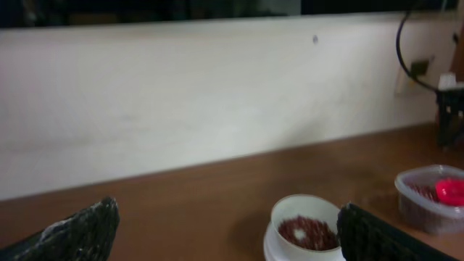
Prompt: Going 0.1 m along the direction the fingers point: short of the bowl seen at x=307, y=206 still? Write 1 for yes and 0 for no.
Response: 1

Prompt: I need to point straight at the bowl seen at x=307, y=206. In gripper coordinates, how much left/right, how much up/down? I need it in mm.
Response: right 133; down 232

